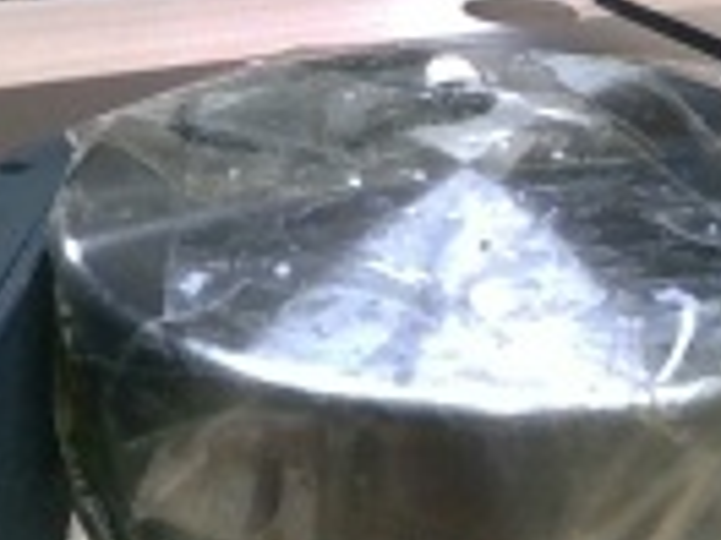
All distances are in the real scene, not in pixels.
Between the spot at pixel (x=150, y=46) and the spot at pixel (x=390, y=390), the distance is 46.6 cm.
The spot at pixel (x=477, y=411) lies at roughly 6.2 cm from the camera.
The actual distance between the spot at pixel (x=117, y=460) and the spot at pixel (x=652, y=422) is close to 3.3 cm.
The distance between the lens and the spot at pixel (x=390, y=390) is 6.4 cm.
